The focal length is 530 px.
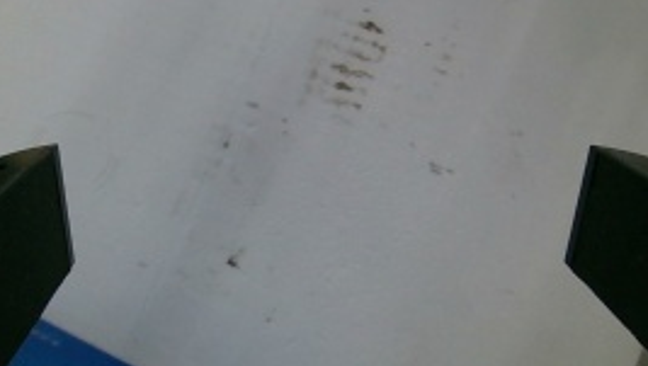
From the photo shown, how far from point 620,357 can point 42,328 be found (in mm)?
363

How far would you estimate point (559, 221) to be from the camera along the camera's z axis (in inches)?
14.13

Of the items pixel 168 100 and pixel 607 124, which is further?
pixel 607 124

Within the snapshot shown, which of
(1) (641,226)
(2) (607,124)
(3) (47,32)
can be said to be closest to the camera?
(1) (641,226)

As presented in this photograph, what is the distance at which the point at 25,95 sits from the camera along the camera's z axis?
0.333 m

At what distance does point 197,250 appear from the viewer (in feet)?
1.105

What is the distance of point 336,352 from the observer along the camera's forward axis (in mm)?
341

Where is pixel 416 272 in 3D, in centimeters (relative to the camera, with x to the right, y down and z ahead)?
(5.8, 5.7, 34.9)

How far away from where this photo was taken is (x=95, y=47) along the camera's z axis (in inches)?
13.35

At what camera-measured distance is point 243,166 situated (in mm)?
343

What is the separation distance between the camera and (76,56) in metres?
0.338

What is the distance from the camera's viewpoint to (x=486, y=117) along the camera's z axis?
0.359m

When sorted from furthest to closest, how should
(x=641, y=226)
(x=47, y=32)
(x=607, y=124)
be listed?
1. (x=607, y=124)
2. (x=47, y=32)
3. (x=641, y=226)

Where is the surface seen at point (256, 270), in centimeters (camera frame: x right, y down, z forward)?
(-4.4, 5.6, 33.9)

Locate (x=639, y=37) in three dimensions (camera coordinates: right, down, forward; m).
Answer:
(0.212, -0.099, 0.372)

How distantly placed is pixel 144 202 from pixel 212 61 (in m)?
0.104

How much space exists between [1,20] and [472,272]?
357mm

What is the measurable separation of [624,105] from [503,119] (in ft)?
0.270

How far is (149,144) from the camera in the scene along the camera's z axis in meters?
0.338

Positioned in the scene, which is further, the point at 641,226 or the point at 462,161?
the point at 462,161

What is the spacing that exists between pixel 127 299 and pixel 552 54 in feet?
1.064

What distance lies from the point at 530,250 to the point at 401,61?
14.8 centimetres

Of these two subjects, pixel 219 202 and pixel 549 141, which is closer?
pixel 219 202
